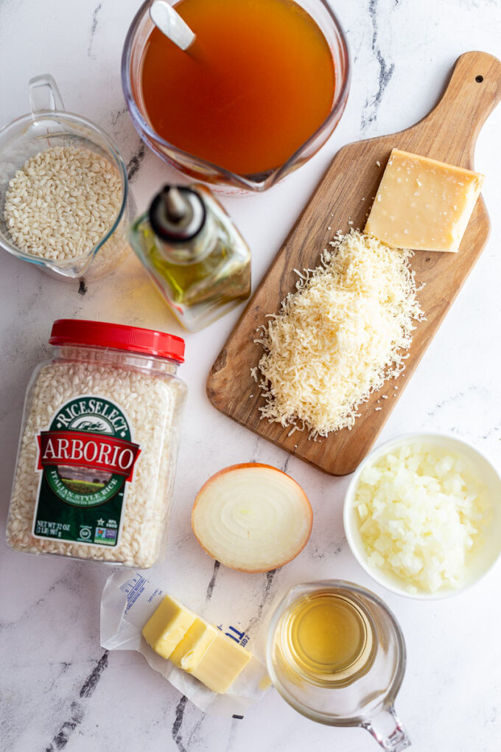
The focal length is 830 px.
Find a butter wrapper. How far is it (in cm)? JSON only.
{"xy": [127, 636], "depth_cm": 62.0}
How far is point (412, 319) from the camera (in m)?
0.625
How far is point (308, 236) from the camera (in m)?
0.628
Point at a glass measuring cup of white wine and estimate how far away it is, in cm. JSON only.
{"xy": [340, 658], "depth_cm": 61.1}
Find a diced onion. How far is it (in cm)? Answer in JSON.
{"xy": [421, 516], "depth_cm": 57.8}
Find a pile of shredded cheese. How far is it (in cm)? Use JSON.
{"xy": [339, 335], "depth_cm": 58.2}
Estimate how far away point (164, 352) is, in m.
0.563
